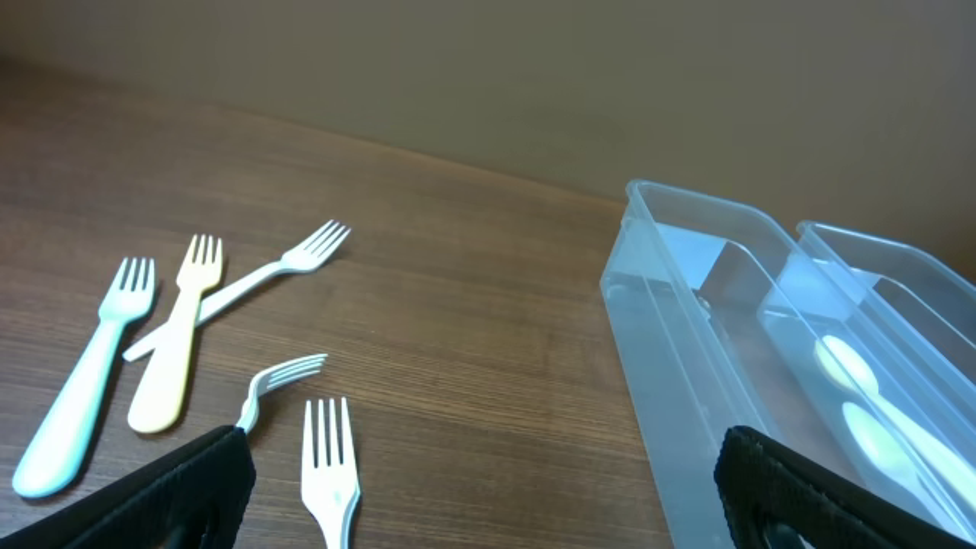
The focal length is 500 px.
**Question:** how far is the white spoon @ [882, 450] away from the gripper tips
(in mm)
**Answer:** ~371 mm

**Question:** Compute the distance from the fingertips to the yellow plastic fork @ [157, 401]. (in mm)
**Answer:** ~230 mm

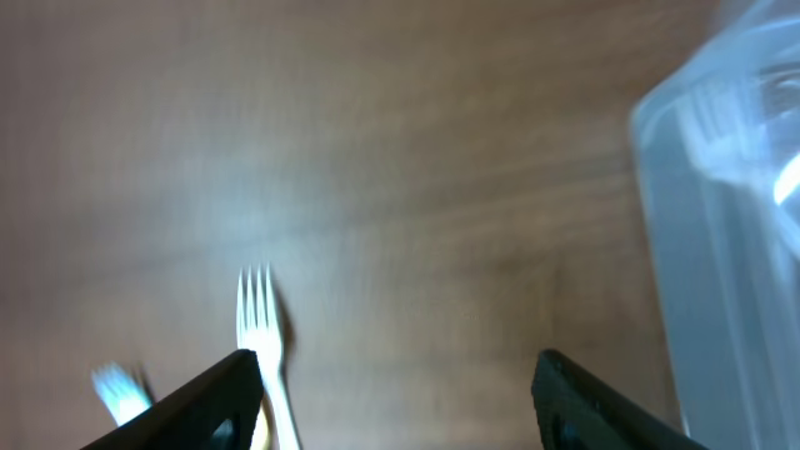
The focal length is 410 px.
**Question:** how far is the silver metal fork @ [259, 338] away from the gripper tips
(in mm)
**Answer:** ~187 mm

